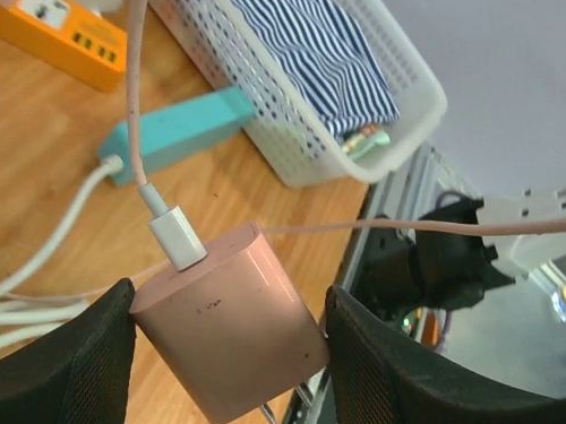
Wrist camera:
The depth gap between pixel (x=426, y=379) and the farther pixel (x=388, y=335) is 0.025 m.
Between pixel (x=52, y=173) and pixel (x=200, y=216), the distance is 0.132 m.
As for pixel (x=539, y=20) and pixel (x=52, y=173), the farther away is pixel (x=539, y=20).
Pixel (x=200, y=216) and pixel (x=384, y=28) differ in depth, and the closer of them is pixel (x=200, y=216).
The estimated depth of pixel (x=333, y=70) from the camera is 0.558 m.
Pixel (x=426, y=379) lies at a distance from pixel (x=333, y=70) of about 0.516 m.
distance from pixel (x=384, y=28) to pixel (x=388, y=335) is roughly 0.573 m
